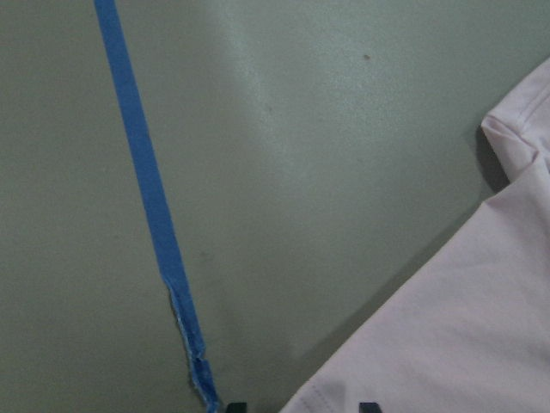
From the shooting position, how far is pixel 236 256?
0.17 meters

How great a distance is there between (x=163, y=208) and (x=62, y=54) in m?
0.09

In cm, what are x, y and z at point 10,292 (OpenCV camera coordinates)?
(-10.7, 3.4, 16.1)

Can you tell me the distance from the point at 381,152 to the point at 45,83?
161 millimetres

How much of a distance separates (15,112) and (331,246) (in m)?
0.15

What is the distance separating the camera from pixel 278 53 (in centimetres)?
20.2

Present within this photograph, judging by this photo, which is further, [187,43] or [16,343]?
[187,43]

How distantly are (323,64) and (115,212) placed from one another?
0.12 m

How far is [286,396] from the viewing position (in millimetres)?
163

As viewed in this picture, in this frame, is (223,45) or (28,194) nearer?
(28,194)

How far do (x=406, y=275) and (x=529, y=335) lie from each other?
6.1cm

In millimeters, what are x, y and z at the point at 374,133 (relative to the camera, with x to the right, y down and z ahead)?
(49, -37, 197)

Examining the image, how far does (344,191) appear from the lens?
0.616 feet

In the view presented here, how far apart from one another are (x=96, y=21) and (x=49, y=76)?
0.118ft

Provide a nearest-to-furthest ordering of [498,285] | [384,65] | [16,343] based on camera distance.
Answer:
[16,343] → [498,285] → [384,65]

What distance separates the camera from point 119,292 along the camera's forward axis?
16.6cm

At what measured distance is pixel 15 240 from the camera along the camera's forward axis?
0.17 m

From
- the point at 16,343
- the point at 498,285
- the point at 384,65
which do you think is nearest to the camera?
the point at 16,343

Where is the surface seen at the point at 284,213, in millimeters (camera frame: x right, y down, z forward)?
(4, 2, 182)

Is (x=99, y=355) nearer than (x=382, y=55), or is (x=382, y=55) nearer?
(x=99, y=355)

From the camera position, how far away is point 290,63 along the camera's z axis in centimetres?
20.1

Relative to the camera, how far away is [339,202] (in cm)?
18.6

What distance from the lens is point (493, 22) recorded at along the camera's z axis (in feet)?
0.73
